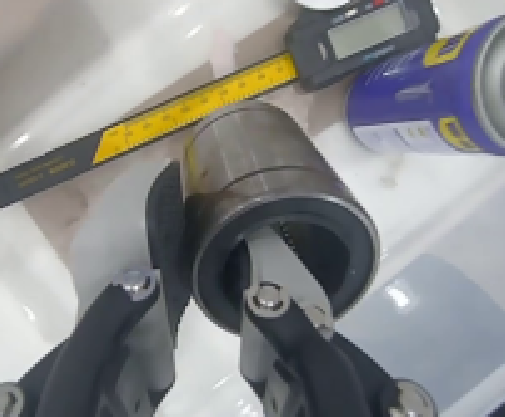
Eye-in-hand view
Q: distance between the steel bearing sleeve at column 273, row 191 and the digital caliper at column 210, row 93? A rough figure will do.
Roughly 10 cm in a straight line.
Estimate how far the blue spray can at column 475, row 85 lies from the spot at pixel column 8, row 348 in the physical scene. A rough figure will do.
Straight line: 24 cm.
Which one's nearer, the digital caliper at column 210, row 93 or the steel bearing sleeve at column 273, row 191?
The nearer one is the steel bearing sleeve.
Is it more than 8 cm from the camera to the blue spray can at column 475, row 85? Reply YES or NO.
YES
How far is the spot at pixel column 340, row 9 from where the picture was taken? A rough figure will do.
Close to 19 cm.
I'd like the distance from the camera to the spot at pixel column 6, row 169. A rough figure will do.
It's roughly 18 cm from the lens.
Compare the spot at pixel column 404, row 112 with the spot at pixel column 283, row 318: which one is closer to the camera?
It looks like the spot at pixel column 283, row 318 is nearer.
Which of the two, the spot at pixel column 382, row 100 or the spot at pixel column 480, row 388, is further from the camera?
The spot at pixel column 382, row 100.
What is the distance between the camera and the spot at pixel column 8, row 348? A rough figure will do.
Roughly 20 cm.
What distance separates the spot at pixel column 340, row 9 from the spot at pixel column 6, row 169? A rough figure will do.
About 18 cm.
